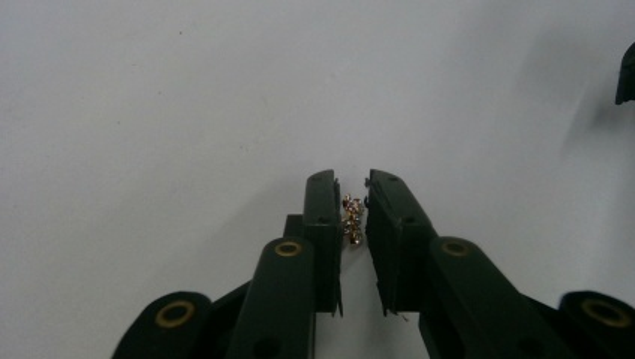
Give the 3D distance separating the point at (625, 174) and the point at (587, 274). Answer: 2.0 inches
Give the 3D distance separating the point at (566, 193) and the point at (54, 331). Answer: 7.1 inches
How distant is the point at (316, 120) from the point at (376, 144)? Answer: 1.0 inches
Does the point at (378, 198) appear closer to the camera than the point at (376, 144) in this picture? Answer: yep
